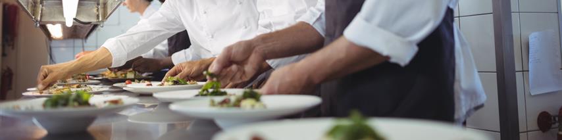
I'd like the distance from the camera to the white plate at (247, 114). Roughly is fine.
117 cm
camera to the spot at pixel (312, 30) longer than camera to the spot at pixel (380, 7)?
yep
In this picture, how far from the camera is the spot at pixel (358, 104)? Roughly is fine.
152 cm
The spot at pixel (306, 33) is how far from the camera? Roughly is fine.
174 cm
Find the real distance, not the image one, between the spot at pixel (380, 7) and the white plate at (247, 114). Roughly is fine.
39 cm
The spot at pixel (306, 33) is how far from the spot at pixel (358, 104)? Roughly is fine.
30 cm
